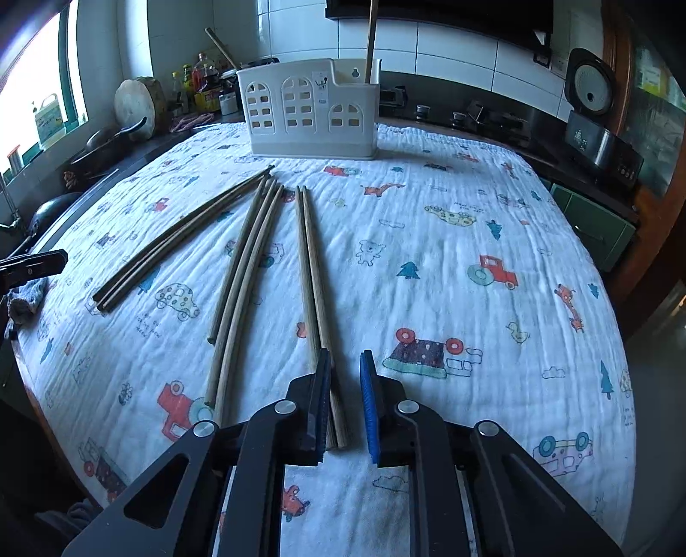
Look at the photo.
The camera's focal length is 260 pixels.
Prompt: Which object has the greater depth, the spot at (175,183) or the spot at (536,247)?
Response: spot at (175,183)

Prompt: Which object has the greater depth, the spot at (132,308) or the spot at (515,480)?
Response: spot at (132,308)

Prompt: Which object has the greater depth, the spot at (491,271) or the spot at (489,339)?
Response: spot at (491,271)

Prompt: Straight-line distance, the spot at (489,339) to the spot at (423,399), in centimetres? Number only.
Response: 6

Prompt: What's the length of the vector from the spot at (515,480) to the spot at (132,308), in centimetres? Number only.
Response: 25

Prompt: From the camera, how far is the spot at (423,399), in centimetres? Number only.
Response: 12

